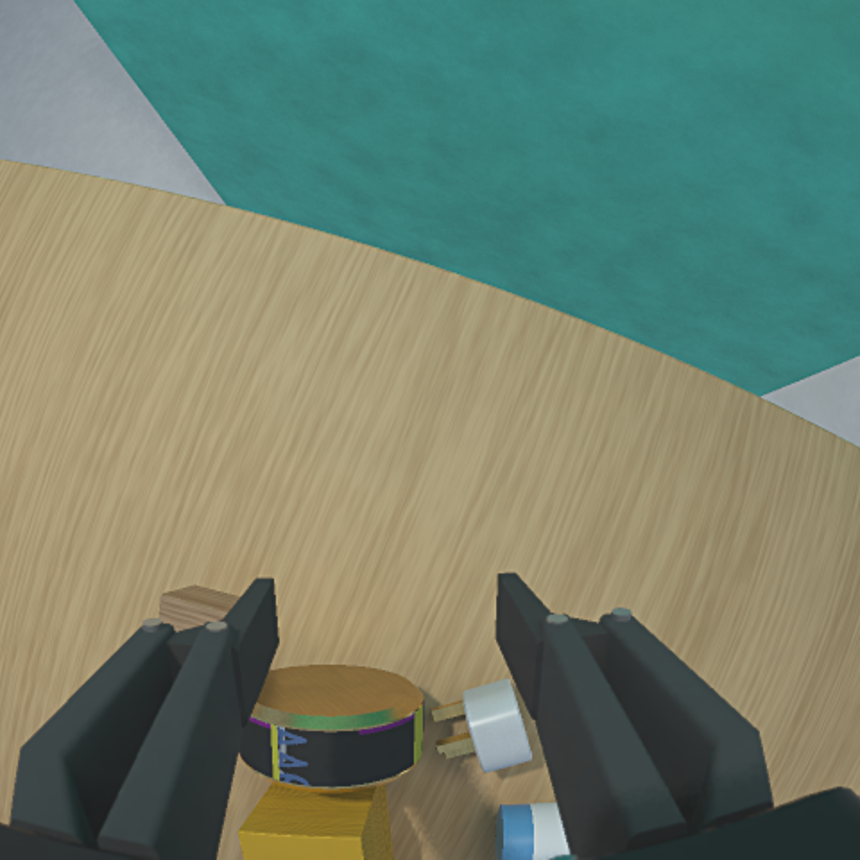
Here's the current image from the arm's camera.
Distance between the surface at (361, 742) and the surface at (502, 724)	0.069m
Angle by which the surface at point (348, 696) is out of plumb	0°
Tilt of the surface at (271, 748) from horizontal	22°
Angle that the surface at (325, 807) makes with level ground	90°
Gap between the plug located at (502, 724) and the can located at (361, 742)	0.007m
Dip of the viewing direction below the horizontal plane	82°
